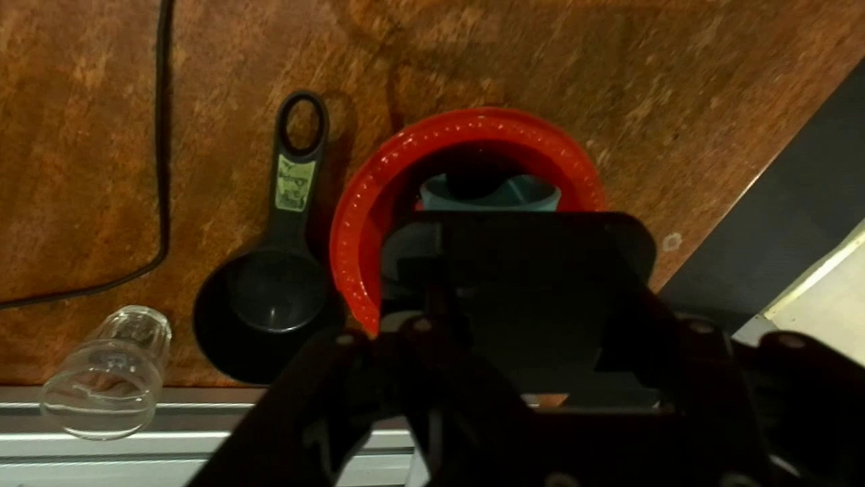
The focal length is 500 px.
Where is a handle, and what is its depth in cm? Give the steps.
Location: (292, 173)
Endpoints: (272, 168), (317, 173)
Span in pixels = √((317 - 272)² + (173 - 168)²) = 45 px
True span ≈ 2.1 cm
Distance = focal length × true span / span in pixels = 500 × 2.1 / 45 = 23.3 cm
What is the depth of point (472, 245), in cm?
15.9
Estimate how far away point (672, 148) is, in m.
0.309
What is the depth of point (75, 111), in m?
0.239
